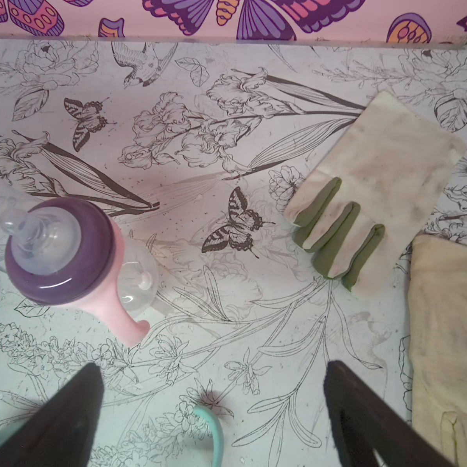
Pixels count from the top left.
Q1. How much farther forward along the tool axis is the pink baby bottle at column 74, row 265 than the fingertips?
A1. 6.9 cm

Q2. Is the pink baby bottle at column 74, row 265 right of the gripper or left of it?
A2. left

